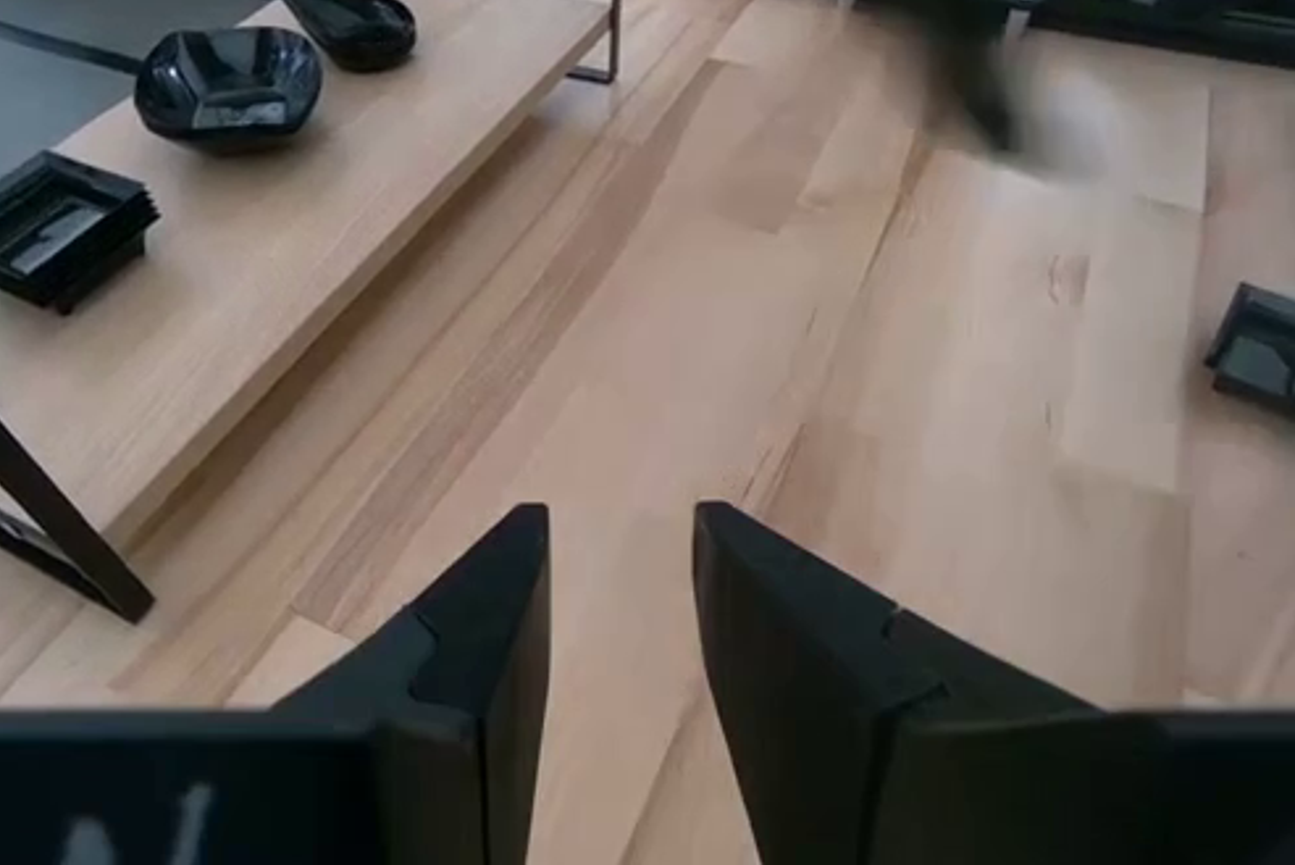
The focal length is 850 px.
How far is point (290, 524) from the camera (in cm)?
32.3
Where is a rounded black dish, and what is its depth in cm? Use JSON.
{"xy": [224, 80], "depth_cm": 40.0}
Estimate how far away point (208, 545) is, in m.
0.32
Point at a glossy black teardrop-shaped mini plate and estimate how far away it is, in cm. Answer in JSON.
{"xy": [361, 22], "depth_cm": 44.4}
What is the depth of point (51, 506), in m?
0.25
